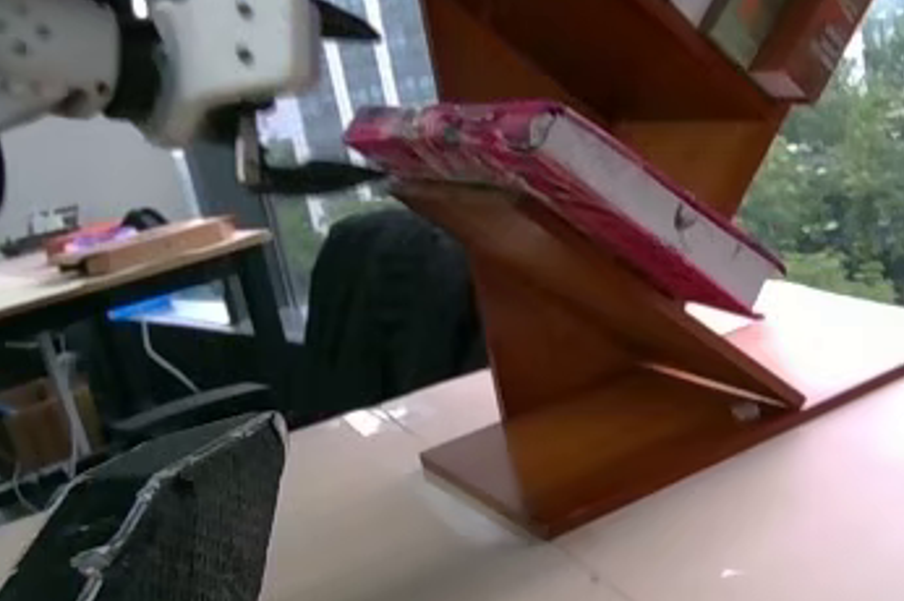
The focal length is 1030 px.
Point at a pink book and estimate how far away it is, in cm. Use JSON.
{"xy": [563, 192], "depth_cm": 45.7}
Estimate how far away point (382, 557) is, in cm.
54.2
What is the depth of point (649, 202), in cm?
45.0
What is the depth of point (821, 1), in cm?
53.0
